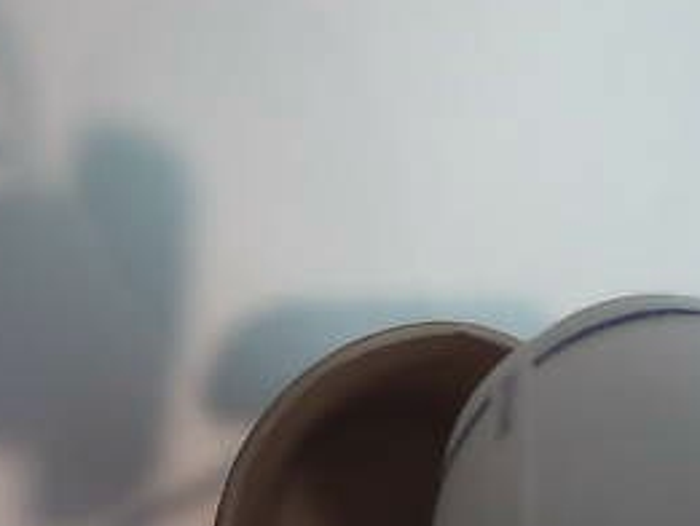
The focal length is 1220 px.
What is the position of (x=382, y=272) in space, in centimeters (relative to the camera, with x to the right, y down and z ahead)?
(0.8, 0.2, 32.1)

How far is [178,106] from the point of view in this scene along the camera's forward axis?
323 mm

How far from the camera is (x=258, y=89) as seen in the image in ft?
1.07

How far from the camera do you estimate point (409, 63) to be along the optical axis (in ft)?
1.08

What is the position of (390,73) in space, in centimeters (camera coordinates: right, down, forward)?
(1.0, -5.1, 32.9)

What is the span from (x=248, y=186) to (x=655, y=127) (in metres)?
0.11

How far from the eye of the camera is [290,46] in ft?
1.07

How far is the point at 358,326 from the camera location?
1.047 feet

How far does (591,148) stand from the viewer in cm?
33.1

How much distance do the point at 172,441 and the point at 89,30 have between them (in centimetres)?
10.6

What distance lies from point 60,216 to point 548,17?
139 mm

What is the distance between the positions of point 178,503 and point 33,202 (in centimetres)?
8.1

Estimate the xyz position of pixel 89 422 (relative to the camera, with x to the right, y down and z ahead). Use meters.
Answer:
(-0.061, 0.037, 0.311)

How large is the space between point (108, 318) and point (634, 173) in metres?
0.14

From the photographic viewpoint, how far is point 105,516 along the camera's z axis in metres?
0.31

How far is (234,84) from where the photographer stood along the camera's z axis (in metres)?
0.33

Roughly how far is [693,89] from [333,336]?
12.3 cm

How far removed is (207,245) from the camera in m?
0.32
